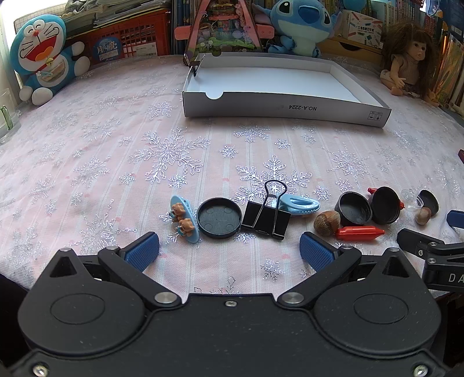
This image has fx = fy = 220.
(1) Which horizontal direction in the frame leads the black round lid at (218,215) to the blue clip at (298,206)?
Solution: Right.
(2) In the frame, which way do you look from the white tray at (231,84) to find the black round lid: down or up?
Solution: Down.
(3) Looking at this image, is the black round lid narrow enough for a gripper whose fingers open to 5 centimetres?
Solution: Yes.
